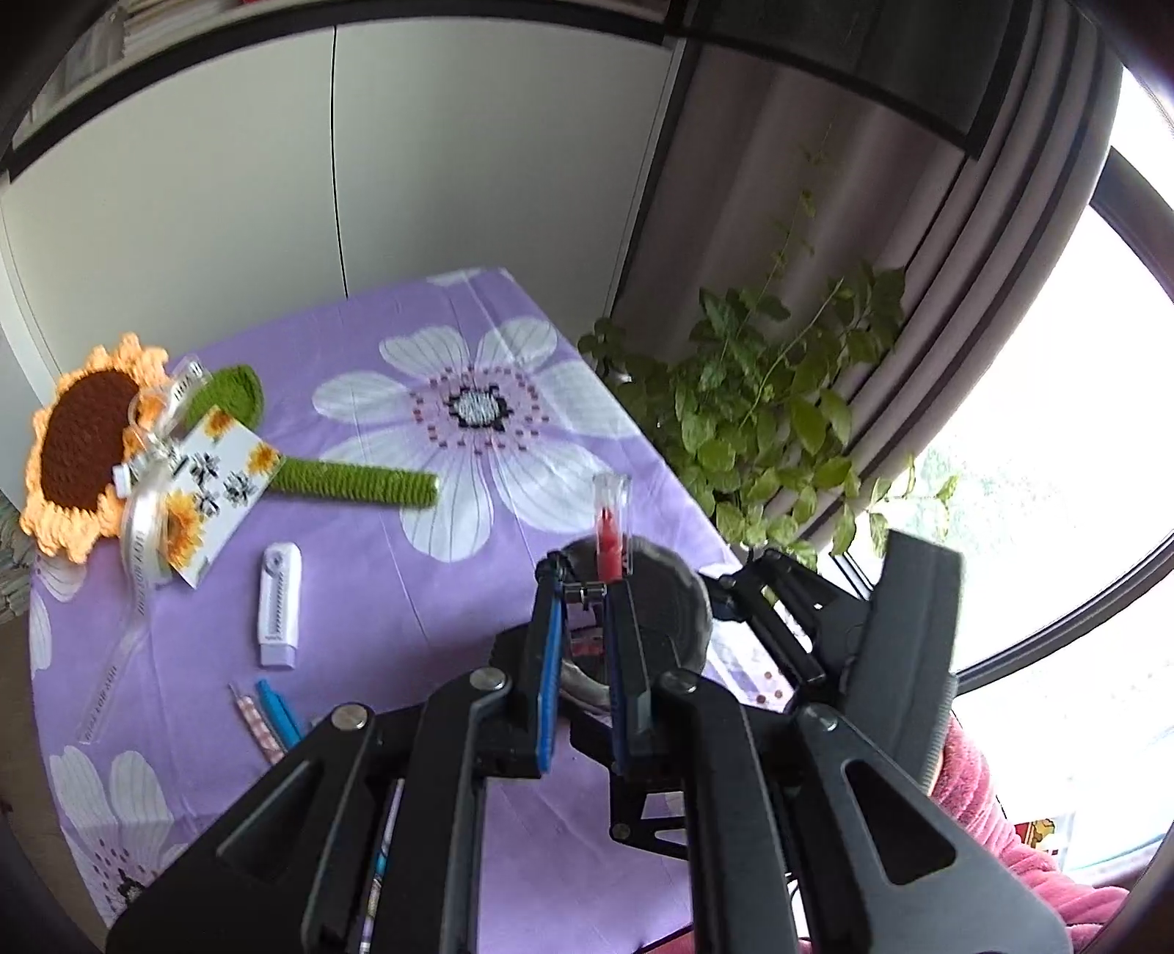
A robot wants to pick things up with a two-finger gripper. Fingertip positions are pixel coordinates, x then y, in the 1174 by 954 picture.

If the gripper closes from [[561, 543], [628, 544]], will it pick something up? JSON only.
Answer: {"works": true}

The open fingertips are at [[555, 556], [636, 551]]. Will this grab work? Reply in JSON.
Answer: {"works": true}

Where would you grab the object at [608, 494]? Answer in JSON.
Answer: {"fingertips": [[555, 537], [635, 541]]}

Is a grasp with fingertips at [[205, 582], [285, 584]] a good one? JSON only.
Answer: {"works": false, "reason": "finger_hits_object"}

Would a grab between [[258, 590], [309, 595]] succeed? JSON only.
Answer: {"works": true}

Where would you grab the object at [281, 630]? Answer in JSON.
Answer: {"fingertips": [[252, 606], [314, 606]]}

